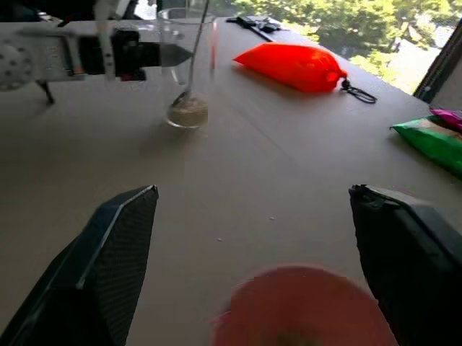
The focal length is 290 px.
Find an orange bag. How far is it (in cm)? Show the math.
Pixel: (307, 68)
Edge pixels: (284, 82), (300, 45)
Apparent size = sqrt((300 - 284)^2 + (82 - 45)^2) = 40 px
Physical size: about 7.4 cm
Depth = focal length * physical size / apparent size = 290 * 7.4 / 40 = 53.6 cm
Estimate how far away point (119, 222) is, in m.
0.07
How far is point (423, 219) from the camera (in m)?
0.07
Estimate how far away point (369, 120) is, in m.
0.52
